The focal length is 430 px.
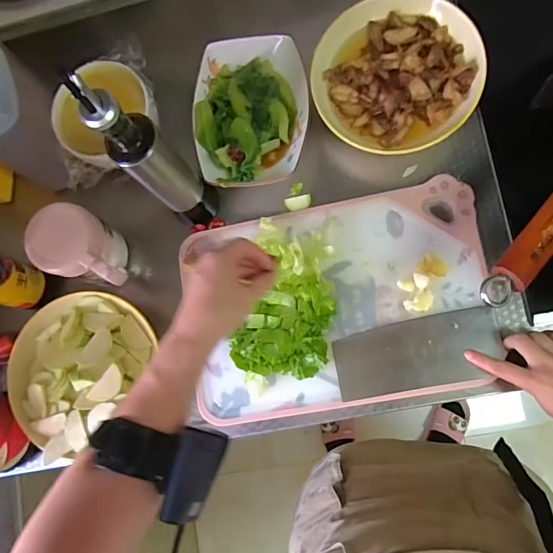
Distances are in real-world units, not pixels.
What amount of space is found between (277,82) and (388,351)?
1.179 feet

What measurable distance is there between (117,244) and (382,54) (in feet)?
1.334

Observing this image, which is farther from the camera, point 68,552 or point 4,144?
point 4,144

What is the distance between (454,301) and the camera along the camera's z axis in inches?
18.96

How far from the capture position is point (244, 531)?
49.53 inches

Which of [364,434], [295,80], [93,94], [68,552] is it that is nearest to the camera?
[68,552]

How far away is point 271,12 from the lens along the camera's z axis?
0.966 metres

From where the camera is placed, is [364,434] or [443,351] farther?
[364,434]

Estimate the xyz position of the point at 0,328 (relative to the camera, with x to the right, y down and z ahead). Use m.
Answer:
(-0.409, 0.082, 0.669)

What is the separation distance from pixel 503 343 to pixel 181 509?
14.72 inches

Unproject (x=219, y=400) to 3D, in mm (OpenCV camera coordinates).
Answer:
(-70, 157, 524)

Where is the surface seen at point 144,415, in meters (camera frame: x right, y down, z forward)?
(-0.097, 0.105, 0.316)

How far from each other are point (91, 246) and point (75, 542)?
33.1cm

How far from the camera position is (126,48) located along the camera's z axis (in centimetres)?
59.1

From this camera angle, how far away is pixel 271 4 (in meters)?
0.958

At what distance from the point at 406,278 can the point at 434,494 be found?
10.44 inches

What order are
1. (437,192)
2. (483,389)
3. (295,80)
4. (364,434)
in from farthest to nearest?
(364,434), (295,80), (437,192), (483,389)

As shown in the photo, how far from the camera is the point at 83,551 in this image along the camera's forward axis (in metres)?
0.285

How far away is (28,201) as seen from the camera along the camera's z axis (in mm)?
661

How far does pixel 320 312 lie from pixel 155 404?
232 millimetres

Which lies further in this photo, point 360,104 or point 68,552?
point 360,104

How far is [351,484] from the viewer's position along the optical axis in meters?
0.526

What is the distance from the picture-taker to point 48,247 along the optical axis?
53.2cm
